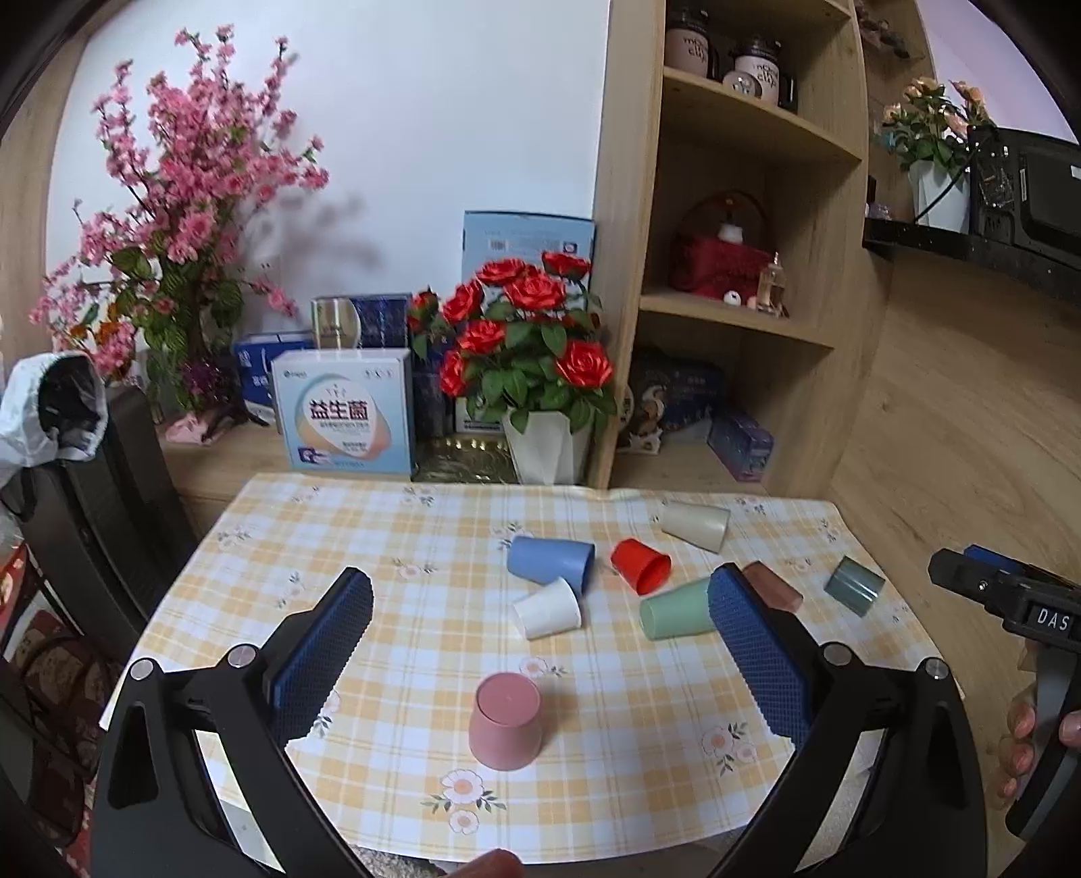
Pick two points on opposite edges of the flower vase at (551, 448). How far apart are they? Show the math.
Physical span ~ 13.3 cm
Endpoints: (510, 448), (588, 448)
Apparent span = 588 - 510 = 78 px
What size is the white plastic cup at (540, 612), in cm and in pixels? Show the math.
Physical span ~ 7.3 cm
Endpoints: (514, 621), (577, 600)
Apparent span = sqrt((577 - 514)**2 + (621 - 600)**2) = 66 px
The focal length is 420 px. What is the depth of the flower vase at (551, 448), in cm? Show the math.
Depth = focal length * physical span / apparent span = 420 * 13.3 / 78 = 71.6 cm
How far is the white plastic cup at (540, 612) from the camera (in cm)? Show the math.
Depth = focal length * physical span / apparent span = 420 * 7.3 / 66 = 46.5 cm
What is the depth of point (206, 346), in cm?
80.5
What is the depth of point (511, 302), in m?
0.511
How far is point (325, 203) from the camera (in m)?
0.759
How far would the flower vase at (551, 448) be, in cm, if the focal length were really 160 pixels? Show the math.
Depth = focal length * physical span / apparent span = 160 * 13.3 / 78 = 27.3 cm
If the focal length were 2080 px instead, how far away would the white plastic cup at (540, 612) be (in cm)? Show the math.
Depth = focal length * physical span / apparent span = 2080 * 7.3 / 66 = 230.1 cm
